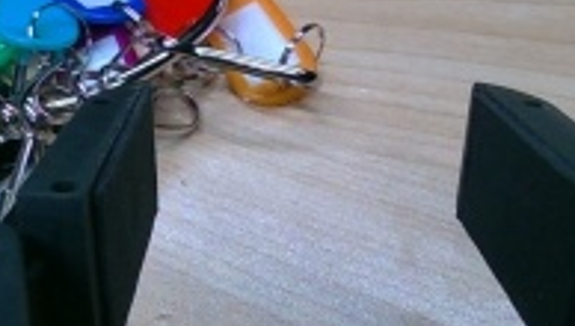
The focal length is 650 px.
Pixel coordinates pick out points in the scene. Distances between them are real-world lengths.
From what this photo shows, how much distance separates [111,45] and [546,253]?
11.9 cm

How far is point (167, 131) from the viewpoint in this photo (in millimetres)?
154

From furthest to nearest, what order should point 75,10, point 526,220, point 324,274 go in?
point 75,10
point 324,274
point 526,220

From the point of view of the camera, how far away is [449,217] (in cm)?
13.9

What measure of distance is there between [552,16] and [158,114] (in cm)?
10.7

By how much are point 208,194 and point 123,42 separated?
48 mm

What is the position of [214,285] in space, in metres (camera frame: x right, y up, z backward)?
(-0.015, -0.025, -0.132)

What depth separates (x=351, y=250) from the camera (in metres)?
0.14

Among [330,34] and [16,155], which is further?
[330,34]

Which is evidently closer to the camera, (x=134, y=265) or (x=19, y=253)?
(x=19, y=253)

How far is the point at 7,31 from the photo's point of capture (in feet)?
0.50

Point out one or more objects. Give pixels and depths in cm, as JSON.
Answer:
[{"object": "keys", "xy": [75, 28], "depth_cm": 16.0}]

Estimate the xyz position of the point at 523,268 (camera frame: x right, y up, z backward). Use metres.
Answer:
(0.031, -0.014, -0.087)

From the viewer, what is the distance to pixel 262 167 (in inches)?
5.84

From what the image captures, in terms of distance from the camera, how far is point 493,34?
0.17 m

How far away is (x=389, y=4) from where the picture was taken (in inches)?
7.02

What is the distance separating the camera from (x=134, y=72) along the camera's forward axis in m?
0.14
